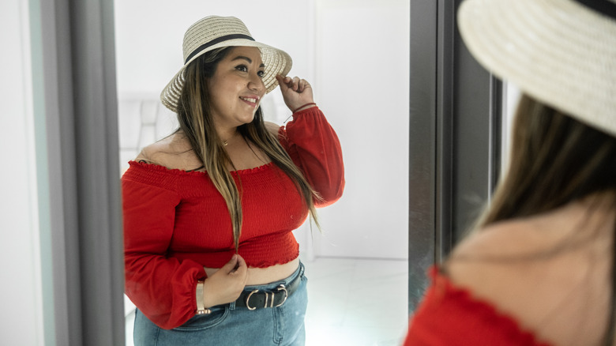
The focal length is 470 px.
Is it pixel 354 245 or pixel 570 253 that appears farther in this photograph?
pixel 354 245

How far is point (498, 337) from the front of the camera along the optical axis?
1.21 ft

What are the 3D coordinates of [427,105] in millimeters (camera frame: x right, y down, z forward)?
(253, -143, 986)

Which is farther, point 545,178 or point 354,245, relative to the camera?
point 354,245

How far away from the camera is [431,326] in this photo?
393mm

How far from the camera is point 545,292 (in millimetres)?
364

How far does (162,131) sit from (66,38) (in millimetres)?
475

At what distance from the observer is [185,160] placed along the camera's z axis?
41.4 inches

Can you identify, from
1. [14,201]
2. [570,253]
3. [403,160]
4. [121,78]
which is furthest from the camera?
[403,160]

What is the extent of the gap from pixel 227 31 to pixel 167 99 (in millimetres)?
220

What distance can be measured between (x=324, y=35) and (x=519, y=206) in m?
0.95

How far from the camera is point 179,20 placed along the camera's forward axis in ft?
3.62

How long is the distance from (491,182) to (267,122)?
63 cm

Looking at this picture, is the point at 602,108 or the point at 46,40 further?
the point at 46,40

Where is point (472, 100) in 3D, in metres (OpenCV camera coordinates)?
(0.33, -0.14, 0.93)

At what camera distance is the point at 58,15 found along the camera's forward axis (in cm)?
65

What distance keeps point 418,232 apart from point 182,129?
600 millimetres

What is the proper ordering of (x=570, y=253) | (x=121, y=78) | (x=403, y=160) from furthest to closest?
(x=403, y=160) > (x=121, y=78) > (x=570, y=253)

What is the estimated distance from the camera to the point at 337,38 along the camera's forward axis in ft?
4.14

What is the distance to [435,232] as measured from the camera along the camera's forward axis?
99cm

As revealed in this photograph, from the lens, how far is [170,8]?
1072 mm

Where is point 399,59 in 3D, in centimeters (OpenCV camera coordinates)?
(23, -29, 118)

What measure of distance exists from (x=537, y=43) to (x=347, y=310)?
3.66ft
